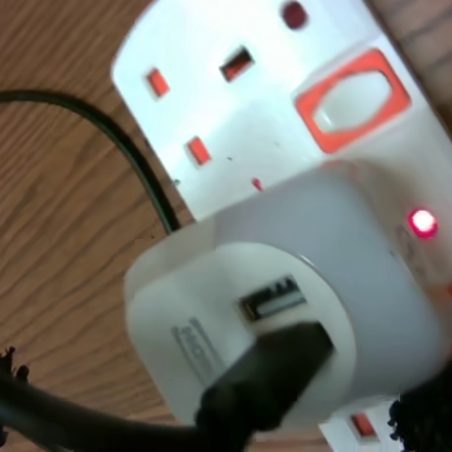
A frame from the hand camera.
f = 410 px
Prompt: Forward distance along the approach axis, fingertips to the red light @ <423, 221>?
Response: 0.011 meters.

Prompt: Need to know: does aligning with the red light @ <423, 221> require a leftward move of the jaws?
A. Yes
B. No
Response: B. No

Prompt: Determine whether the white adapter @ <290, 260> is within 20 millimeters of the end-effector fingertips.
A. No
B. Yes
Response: A. No

